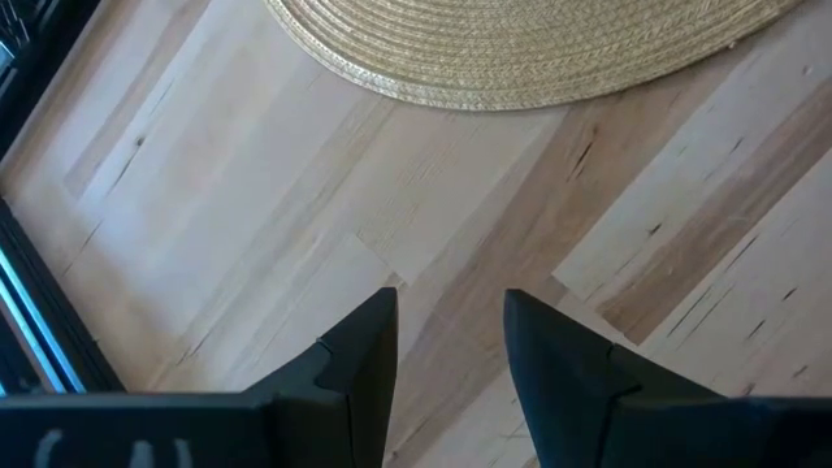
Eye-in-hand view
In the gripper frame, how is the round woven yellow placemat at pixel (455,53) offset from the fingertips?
0.3 inches to the right, 2.7 inches up, 4.9 inches forward
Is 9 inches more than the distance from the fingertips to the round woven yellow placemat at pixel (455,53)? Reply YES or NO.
YES
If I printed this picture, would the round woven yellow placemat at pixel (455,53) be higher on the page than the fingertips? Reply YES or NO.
YES
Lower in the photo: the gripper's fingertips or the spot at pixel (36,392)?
the spot at pixel (36,392)
